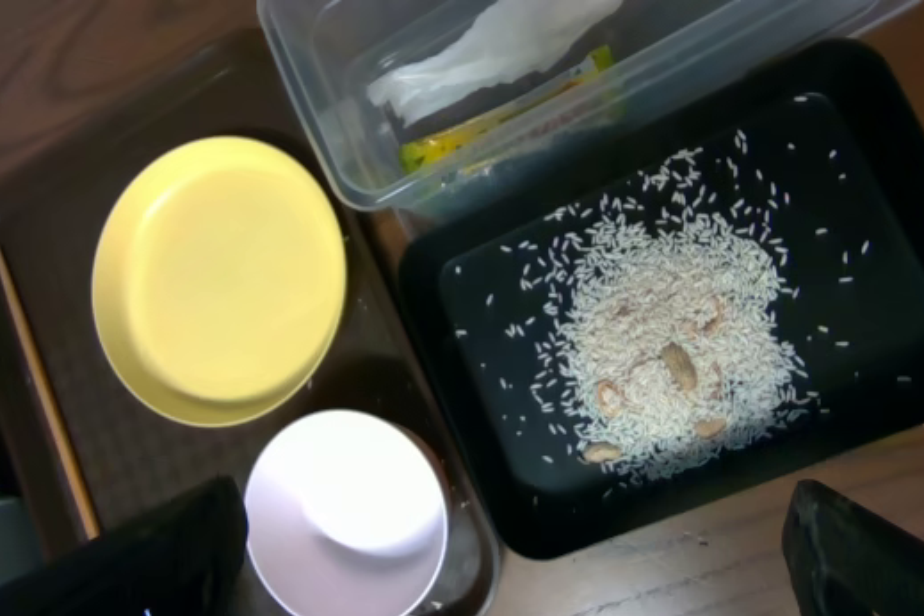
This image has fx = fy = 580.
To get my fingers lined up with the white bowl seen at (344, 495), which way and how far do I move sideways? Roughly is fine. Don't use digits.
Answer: left by ten centimetres
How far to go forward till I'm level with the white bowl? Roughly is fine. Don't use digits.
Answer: twenty-one centimetres
